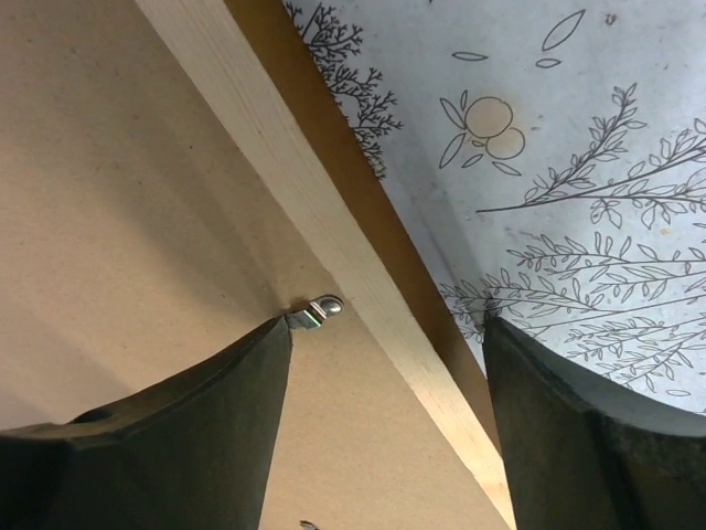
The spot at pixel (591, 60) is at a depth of 9.1 cm.
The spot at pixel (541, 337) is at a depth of 14.6 cm.
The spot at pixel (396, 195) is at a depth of 12.3 cm.
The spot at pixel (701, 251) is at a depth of 11.3 cm.
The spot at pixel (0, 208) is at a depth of 14.2 cm.
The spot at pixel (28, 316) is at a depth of 17.9 cm.
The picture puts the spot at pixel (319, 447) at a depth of 20.7 cm.
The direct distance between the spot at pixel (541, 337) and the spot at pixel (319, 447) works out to 11.1 cm.
